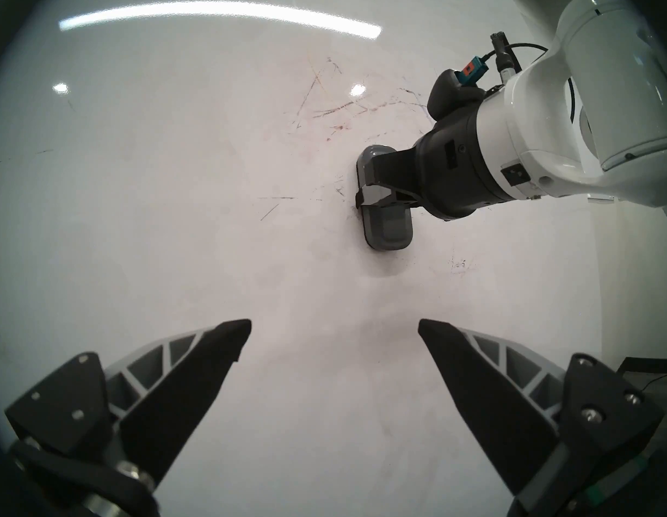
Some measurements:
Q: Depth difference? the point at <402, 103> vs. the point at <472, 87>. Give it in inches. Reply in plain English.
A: In this image, the point at <402, 103> is behind the point at <472, 87> by roughly 6.6 inches.
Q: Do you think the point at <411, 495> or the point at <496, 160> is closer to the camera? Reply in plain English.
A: Out of the point at <411, 495> and the point at <496, 160>, closest to the camera is the point at <496, 160>.
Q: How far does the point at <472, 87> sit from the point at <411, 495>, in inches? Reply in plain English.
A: As the crow flies, the point at <411, 495> to the point at <472, 87> is 17.9 inches.
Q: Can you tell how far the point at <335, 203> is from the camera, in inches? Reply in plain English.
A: The photo places the point at <335, 203> at a depth of 11.8 inches.
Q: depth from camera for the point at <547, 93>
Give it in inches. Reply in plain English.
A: In this image, the depth of the point at <547, 93> is roughly 4.8 inches.
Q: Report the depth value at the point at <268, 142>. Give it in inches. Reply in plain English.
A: The camera is separated from the point at <268, 142> by 10.8 inches.
